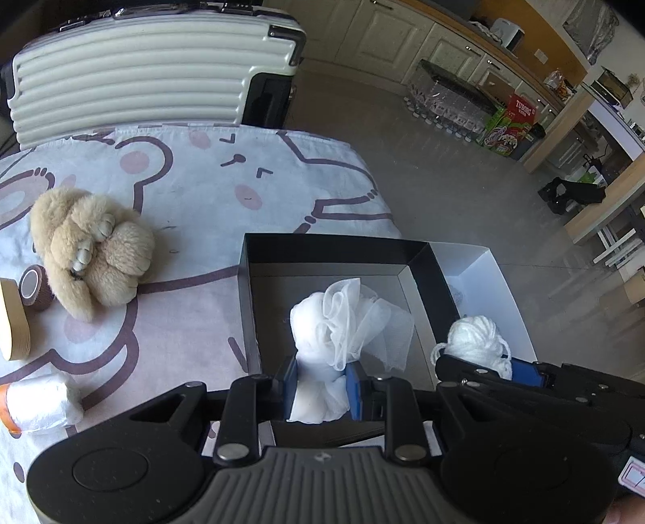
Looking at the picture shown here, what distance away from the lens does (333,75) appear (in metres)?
1.056

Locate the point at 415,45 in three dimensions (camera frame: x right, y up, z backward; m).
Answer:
(0.411, 1.099, -0.940)

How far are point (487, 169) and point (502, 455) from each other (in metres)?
1.404

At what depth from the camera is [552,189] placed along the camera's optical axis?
48.17 inches

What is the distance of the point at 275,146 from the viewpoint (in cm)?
40.8

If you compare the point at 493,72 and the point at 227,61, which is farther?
the point at 493,72

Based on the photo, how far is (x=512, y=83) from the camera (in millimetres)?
1103

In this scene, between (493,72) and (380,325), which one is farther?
(493,72)

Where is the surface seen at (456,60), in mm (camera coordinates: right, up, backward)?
(645, 1124, -1005)

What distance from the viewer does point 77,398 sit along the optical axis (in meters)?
0.173

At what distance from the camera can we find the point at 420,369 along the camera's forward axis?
12.25 inches

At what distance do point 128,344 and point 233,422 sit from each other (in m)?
0.214

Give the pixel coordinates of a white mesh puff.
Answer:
(347, 318)

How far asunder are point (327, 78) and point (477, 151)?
77.6cm

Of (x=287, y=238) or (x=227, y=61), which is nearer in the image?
(x=287, y=238)

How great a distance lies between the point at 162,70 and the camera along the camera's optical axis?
0.283m

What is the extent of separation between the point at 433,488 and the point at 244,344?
235 mm

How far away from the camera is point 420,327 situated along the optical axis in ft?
1.079
